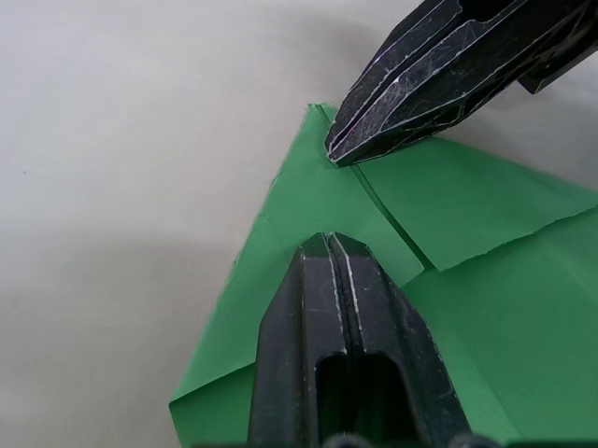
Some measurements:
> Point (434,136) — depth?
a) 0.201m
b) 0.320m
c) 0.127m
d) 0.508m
c) 0.127m
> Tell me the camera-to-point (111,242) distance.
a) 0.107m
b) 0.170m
a) 0.107m
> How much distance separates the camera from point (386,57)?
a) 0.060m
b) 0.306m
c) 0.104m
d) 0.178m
c) 0.104m
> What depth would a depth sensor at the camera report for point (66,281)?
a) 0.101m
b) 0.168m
a) 0.101m
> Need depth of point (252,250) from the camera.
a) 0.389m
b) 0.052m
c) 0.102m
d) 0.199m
c) 0.102m
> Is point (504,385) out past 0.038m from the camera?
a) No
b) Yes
b) Yes
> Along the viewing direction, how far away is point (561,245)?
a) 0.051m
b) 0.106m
b) 0.106m
